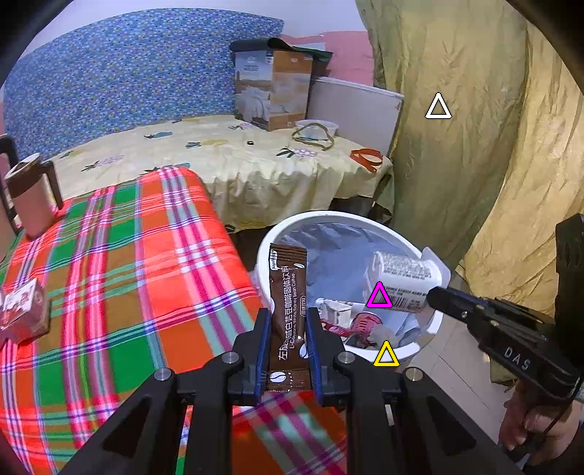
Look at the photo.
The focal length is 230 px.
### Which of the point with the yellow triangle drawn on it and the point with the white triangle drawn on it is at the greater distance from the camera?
the point with the white triangle drawn on it

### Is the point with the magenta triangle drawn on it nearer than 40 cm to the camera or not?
yes

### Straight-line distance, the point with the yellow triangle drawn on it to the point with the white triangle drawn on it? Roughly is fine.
99 cm

